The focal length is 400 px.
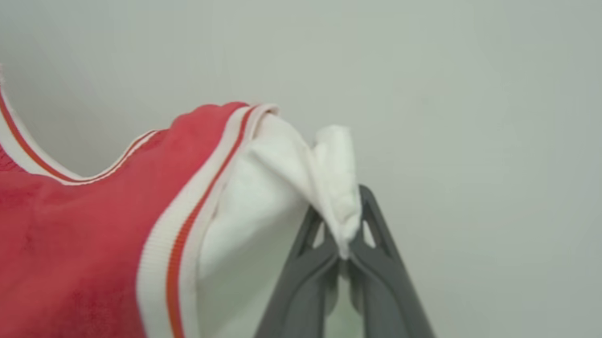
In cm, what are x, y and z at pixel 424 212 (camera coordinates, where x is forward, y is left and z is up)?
(29.6, -9.6, -3.4)

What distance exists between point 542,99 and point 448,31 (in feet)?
0.271

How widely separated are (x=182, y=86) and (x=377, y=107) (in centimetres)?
15.1

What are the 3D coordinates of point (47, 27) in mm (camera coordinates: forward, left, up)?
(319, 196, 110)

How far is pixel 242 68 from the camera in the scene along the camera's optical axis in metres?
0.299

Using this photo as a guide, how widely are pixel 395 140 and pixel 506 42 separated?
0.335ft

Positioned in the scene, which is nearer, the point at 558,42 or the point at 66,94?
the point at 558,42

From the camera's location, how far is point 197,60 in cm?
30.3

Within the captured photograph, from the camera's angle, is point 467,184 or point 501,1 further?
point 467,184

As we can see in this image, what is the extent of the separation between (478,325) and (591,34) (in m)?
0.231

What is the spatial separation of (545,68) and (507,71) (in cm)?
2.5

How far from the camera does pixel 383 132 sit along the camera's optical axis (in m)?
0.291

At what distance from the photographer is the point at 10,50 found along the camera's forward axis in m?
0.329

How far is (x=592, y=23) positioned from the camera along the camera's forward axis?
0.241m

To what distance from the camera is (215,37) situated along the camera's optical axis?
295 millimetres

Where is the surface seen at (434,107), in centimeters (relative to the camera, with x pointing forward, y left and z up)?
(27.7, -9.7, 4.5)

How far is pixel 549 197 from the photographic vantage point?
0.273 metres

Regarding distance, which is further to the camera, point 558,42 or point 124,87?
point 124,87

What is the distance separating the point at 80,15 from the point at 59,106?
74 millimetres

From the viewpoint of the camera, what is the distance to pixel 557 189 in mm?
271

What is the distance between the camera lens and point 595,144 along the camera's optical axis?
0.259m

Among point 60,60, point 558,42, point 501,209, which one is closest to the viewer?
point 558,42

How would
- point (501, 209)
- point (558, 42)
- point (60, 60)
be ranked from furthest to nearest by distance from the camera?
point (60, 60)
point (501, 209)
point (558, 42)
